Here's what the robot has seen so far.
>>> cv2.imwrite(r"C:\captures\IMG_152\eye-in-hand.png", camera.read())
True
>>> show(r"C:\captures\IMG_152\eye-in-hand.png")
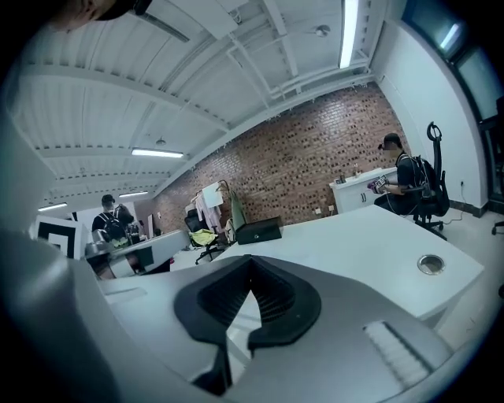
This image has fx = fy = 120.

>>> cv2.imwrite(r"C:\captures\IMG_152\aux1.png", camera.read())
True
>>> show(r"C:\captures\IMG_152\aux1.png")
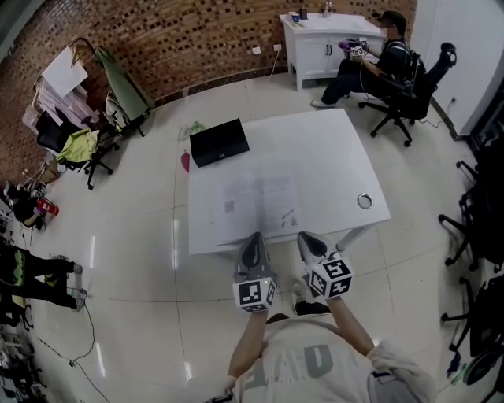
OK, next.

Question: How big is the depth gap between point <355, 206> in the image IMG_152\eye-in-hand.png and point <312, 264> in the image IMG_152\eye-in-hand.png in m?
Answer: The depth gap between point <312, 264> in the image IMG_152\eye-in-hand.png and the farther point <355, 206> in the image IMG_152\eye-in-hand.png is 1.04 m.

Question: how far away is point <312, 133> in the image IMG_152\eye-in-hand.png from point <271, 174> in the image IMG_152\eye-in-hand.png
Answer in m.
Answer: Straight-line distance, point <271, 174> in the image IMG_152\eye-in-hand.png to point <312, 133> in the image IMG_152\eye-in-hand.png: 1.07 m.

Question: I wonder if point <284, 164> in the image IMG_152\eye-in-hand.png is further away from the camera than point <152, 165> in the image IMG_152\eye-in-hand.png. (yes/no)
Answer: no

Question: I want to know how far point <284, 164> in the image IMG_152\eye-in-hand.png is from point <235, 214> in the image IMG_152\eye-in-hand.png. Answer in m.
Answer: Point <284, 164> in the image IMG_152\eye-in-hand.png and point <235, 214> in the image IMG_152\eye-in-hand.png sit about 1.32 m from each other.

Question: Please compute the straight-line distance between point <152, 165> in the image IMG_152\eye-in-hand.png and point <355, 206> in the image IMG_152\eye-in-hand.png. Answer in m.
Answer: The estimated distance from point <355, 206> in the image IMG_152\eye-in-hand.png to point <152, 165> in the image IMG_152\eye-in-hand.png is 4.93 m.

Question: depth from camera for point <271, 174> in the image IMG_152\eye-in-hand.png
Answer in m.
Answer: Point <271, 174> in the image IMG_152\eye-in-hand.png appears at a camera distance of 2.27 m.

